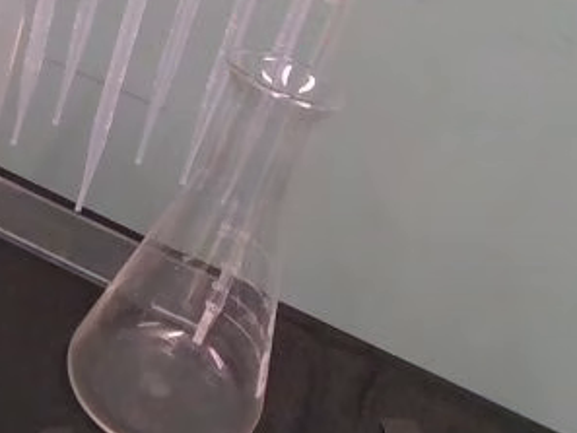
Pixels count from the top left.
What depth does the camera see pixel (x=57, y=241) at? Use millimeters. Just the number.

382

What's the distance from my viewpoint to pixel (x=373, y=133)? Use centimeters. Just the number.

64.6

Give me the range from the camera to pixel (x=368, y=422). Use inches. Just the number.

14.6

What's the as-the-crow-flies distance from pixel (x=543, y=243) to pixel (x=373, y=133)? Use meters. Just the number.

0.161

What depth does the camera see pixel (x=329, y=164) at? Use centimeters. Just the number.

66.4

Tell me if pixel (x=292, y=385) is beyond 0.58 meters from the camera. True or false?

False

